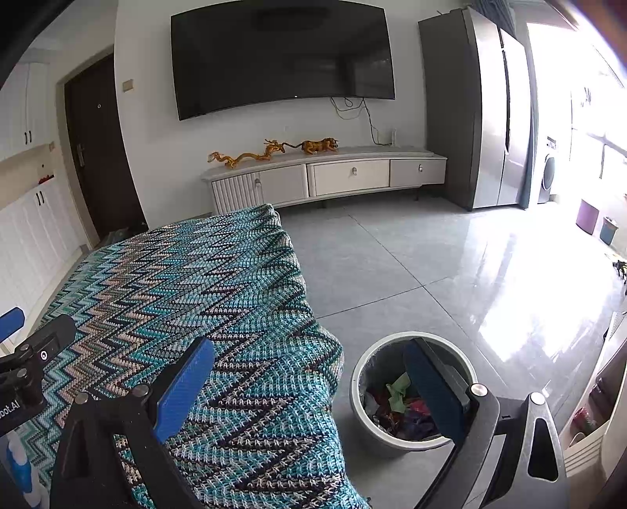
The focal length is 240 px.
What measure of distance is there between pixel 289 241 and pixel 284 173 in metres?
1.143

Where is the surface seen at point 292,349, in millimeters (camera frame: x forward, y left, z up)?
(206, 16, -68)

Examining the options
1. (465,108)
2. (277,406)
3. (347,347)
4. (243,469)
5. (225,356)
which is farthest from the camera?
(465,108)

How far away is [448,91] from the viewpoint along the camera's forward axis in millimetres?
1231

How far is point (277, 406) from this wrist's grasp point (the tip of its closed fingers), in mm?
80

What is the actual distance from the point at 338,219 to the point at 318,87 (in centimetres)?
94.3

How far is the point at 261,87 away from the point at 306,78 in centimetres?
30.4

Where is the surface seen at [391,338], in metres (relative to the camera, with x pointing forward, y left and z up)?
(0.443, -0.161, -0.131)

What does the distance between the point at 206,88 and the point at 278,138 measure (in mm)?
617

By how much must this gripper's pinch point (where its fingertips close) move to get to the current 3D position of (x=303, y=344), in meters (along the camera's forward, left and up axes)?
(0.081, 0.007, -0.028)

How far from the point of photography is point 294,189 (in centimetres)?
142.8

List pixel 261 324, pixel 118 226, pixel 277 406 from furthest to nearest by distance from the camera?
pixel 118 226 > pixel 261 324 > pixel 277 406

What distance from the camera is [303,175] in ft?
4.578

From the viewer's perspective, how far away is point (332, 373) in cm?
20.9

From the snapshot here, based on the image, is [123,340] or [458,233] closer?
[123,340]

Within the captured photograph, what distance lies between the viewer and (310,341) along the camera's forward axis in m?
0.214

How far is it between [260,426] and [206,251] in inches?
11.74

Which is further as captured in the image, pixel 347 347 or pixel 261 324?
pixel 347 347

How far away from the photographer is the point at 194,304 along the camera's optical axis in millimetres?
270

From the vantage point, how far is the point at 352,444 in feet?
1.562

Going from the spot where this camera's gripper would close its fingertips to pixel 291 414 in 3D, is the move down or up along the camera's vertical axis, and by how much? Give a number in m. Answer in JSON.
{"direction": "down", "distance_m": 0.070}

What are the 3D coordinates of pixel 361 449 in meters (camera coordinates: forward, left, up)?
(0.464, -0.125, -0.435)

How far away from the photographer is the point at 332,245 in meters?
1.249

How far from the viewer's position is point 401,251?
3.815 ft

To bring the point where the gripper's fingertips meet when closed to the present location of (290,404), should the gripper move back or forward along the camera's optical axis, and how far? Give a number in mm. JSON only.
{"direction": "forward", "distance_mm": 35}

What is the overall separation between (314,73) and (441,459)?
1996 mm
